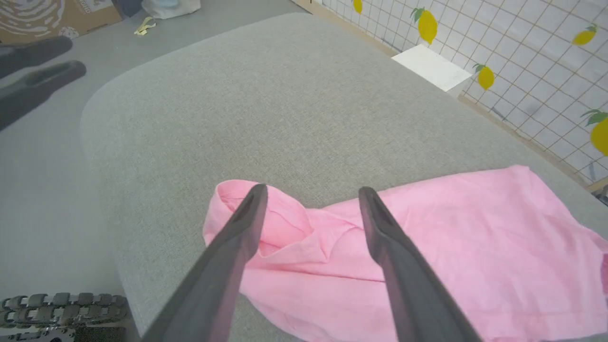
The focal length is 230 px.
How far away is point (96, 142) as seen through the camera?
0.33m

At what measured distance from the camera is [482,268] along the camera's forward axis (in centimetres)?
21.3

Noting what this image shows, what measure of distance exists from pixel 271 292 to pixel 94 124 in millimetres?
369

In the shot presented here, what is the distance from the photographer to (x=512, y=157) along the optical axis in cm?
29.3

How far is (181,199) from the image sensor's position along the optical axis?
26.3cm

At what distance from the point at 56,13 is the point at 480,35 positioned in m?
1.81

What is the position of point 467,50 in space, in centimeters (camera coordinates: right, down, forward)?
(50.0, -37.1, 70.2)

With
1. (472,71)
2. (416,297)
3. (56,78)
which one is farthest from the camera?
(472,71)

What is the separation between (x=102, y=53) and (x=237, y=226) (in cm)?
156.4

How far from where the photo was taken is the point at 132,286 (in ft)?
0.75

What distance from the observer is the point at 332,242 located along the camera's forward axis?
224 millimetres

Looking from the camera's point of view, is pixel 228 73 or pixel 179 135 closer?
pixel 179 135

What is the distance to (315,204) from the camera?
0.25 metres

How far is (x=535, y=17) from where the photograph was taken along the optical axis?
54.0 centimetres

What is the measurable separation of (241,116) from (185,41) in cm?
112.6

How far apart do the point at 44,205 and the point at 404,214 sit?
96.3cm

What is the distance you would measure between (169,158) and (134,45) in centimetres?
126.4

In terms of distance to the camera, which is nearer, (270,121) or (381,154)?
(381,154)

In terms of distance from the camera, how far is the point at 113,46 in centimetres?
116.2

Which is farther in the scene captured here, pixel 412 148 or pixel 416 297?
pixel 412 148

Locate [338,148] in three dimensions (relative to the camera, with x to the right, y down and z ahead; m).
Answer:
(0.043, -0.027, 0.288)

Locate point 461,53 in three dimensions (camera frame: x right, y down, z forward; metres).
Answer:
(0.495, -0.368, 0.721)

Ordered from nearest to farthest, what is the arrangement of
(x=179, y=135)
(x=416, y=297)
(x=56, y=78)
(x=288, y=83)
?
(x=416, y=297) < (x=56, y=78) < (x=179, y=135) < (x=288, y=83)
